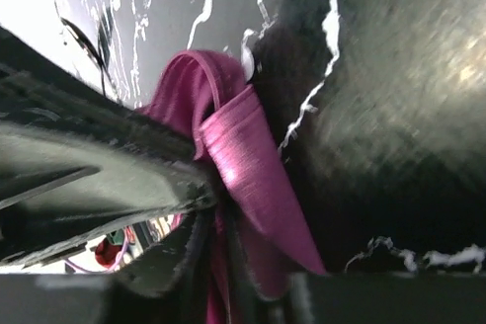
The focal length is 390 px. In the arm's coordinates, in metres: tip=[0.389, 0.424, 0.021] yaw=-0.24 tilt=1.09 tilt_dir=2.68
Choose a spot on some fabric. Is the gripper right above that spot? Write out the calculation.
Fabric: pixel (204, 99)
Spot straight below the gripper: (213, 202)
Error right in the image: about 0.002 m
Error up in the image: about 0.048 m
Image right, in the arm's axes = (cos(yaw), sin(yaw)) = (cos(-0.24), sin(-0.24)) = (0.971, -0.238)
Image up, in the arm's axes = (-sin(yaw), cos(yaw)) = (0.238, 0.971)
Move = error right * image right + error up * image up = 0.002 * (0.971, -0.238) + 0.048 * (0.238, 0.971) = (0.013, 0.046) m
New position = tip + move = (0.389, 0.424) + (0.013, 0.046) = (0.402, 0.470) m
Length of the move = sqrt(0.013^2 + 0.046^2) = 0.048 m
Lined up (within 0.02 m)? 0.048 >= 0.02, so no
